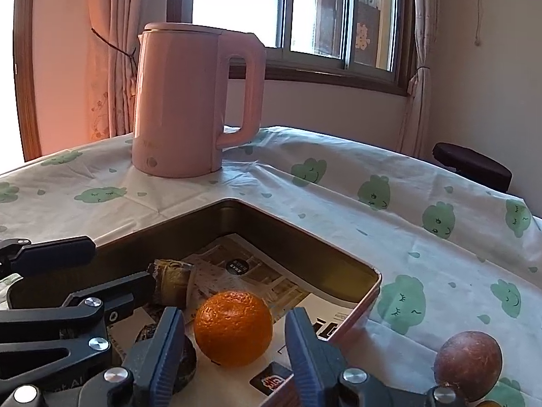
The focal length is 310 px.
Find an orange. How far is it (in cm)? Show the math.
Pixel: (232, 323)
Edge pixels: (193, 328), (272, 328)
Size in the image = 272 - 193 = 79 px
Real size ~ 4.4 cm
Depth = focal length * real size / size in the image = 310 * 4.4 / 79 = 17.3 cm
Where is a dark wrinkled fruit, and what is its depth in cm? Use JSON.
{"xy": [470, 360], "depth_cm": 12.8}
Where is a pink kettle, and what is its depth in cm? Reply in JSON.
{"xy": [182, 140], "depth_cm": 40.5}
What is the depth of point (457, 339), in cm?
14.6
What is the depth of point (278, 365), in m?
0.176
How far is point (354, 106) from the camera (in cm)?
163.6
